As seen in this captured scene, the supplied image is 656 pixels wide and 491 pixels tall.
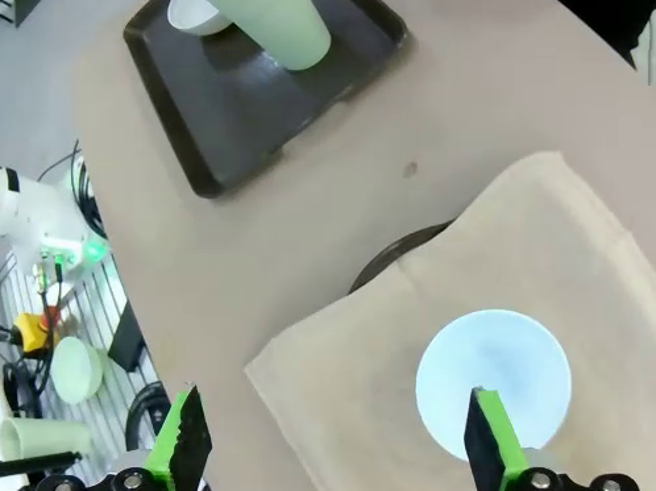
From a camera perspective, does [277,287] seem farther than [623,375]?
Yes

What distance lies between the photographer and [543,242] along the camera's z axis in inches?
14.22

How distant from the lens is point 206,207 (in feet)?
1.721

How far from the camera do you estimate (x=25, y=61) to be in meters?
2.594

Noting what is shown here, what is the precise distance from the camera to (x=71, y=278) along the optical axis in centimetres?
79.4

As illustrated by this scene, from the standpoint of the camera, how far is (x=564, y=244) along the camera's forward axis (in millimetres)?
355

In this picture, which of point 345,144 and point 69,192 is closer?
point 345,144

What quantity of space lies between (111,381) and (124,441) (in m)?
0.104

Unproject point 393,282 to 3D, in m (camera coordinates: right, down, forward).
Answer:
(0.055, 0.031, 0.402)

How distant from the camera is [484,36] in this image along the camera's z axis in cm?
42.9

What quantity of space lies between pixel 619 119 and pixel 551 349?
8.65 inches

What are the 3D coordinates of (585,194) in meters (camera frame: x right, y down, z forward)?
(0.217, -0.045, 0.363)

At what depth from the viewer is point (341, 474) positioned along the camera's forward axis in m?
0.386

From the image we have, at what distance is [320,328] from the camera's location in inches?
16.33

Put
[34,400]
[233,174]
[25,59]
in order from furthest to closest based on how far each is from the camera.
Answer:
1. [25,59]
2. [34,400]
3. [233,174]

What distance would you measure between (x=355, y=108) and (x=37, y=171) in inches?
92.05

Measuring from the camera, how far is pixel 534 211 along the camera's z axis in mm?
369

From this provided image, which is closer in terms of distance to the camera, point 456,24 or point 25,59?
point 456,24

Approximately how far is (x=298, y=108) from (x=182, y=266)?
0.216 metres

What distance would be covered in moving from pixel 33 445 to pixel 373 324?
0.583 meters

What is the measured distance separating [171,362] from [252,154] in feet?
0.808

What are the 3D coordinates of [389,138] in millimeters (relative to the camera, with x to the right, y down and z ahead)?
(59, -103, 449)

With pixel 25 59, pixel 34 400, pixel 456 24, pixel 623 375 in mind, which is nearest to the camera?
pixel 623 375
